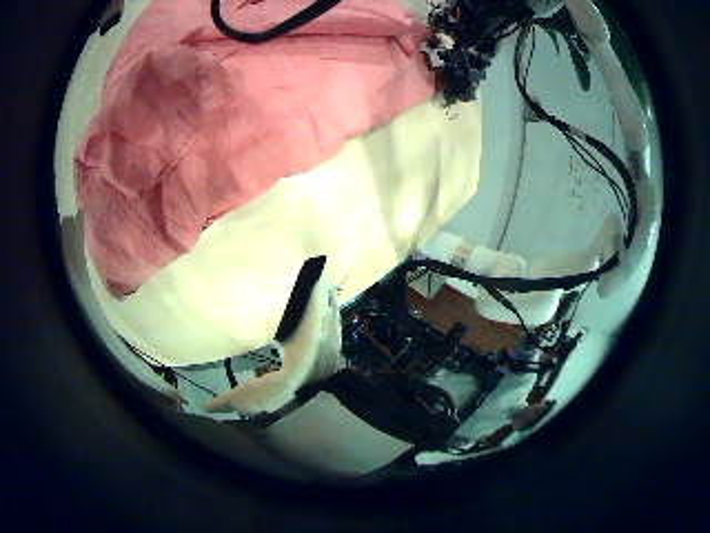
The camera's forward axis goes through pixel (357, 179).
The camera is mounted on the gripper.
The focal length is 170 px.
[INFO] distance the spot at pixel (309, 67) to the spot at pixel (393, 207) (mm): 260
[INFO] camera distance the spot at pixel (393, 207) minus the spot at pixel (302, 36) (mm): 167
[INFO] the spot at pixel (269, 185) camera range (mm): 139
[INFO] shallower of the spot at pixel (231, 58) and the spot at pixel (309, 67): spot at pixel (231, 58)
[INFO] the spot at pixel (280, 125)–the spot at pixel (269, 185) distance (mm): 58
[INFO] the spot at pixel (280, 125) range from camera (mm): 147
[INFO] distance from the spot at pixel (469, 152) to the spot at pixel (231, 58) (mm): 623
